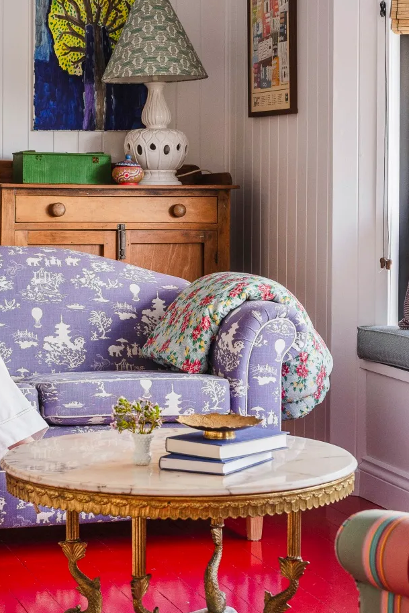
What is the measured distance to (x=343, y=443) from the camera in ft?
16.6

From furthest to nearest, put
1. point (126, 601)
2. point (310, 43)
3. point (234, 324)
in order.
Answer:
point (310, 43), point (234, 324), point (126, 601)

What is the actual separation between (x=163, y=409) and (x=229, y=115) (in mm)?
2072

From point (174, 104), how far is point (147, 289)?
133cm

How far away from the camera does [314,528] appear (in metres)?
4.53

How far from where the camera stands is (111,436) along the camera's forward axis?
3.43m

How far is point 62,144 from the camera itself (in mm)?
5783

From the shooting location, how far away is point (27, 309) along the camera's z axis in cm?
474

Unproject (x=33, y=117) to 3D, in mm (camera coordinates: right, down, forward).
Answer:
(-714, -789, 5726)

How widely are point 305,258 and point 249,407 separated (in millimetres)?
1052

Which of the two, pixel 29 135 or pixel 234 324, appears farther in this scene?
pixel 29 135

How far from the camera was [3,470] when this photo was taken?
3717mm

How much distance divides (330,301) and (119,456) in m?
2.02

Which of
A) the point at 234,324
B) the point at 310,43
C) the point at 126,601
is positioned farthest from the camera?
the point at 310,43

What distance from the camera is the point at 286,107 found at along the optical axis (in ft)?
17.5

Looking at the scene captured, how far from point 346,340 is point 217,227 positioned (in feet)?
2.76

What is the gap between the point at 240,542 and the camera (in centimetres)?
434

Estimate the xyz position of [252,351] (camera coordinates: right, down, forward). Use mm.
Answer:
(154, 143, 4387)

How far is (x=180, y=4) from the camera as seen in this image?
590 cm

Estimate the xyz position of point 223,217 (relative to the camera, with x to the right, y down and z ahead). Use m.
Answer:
(0.08, -0.36, 5.58)

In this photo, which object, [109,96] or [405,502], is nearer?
[405,502]

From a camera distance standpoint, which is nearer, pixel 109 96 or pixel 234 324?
pixel 234 324

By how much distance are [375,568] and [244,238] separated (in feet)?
12.1
